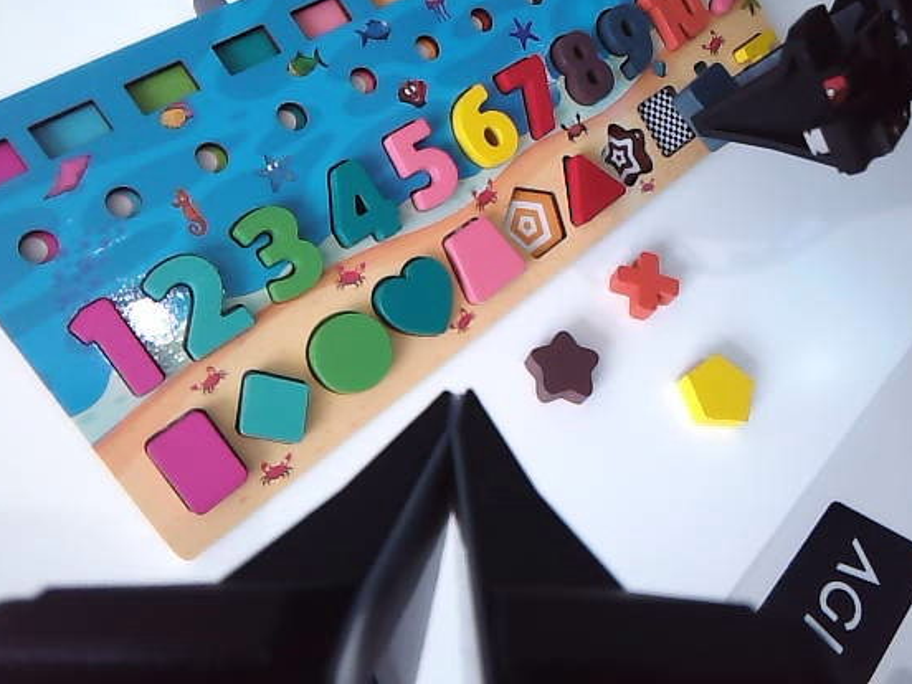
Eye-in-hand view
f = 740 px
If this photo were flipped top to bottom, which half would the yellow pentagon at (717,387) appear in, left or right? right
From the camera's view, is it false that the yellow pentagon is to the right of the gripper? no
